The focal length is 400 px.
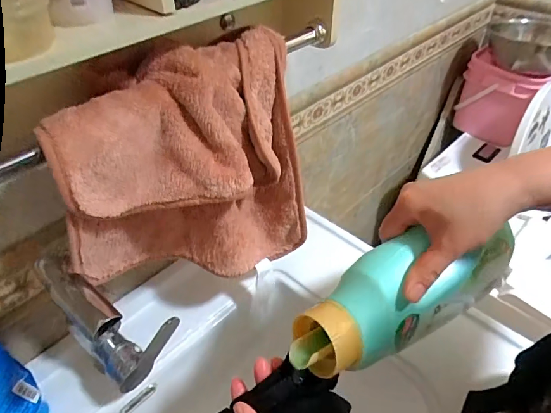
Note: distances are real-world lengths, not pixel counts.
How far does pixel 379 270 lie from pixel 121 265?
0.295 meters

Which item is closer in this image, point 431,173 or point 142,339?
point 142,339

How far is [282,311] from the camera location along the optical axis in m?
0.619

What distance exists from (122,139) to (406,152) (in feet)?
3.372

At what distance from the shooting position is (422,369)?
502mm

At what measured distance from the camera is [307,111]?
717mm

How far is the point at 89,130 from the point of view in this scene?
33.0cm

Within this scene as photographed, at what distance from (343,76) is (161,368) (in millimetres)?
582

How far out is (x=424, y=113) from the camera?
116.6cm

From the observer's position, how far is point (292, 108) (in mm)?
687

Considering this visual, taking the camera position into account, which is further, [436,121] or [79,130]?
[436,121]

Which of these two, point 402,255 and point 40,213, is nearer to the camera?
point 402,255

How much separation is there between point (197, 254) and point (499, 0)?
1.163 meters

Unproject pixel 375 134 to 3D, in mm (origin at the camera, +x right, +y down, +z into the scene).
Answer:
(250, -179, 990)

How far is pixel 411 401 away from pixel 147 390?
0.335 meters

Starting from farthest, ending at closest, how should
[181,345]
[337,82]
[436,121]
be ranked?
1. [436,121]
2. [337,82]
3. [181,345]

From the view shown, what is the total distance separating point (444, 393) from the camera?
0.482 meters

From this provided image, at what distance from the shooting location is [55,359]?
518 millimetres

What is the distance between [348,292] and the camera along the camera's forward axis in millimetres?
356

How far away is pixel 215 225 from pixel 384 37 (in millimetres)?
948

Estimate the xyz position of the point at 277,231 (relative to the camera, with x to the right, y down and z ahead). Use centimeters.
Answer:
(0.3, 3.5, 55.1)

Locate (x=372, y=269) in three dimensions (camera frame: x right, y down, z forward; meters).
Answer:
(0.086, 0.056, 0.355)

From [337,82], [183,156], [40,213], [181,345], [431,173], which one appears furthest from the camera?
[431,173]
